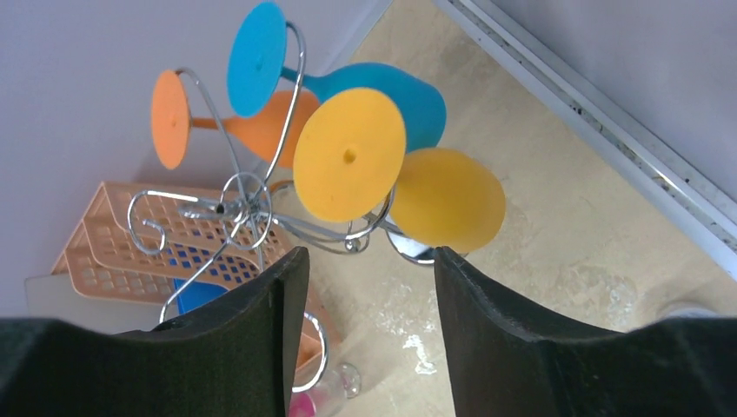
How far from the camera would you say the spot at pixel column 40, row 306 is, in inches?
22

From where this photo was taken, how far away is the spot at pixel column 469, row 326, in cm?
10

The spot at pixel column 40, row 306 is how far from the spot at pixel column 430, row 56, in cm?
69

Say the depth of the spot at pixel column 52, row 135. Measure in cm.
46

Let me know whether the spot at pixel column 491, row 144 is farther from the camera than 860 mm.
Nope.

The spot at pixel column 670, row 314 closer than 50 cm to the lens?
Yep.

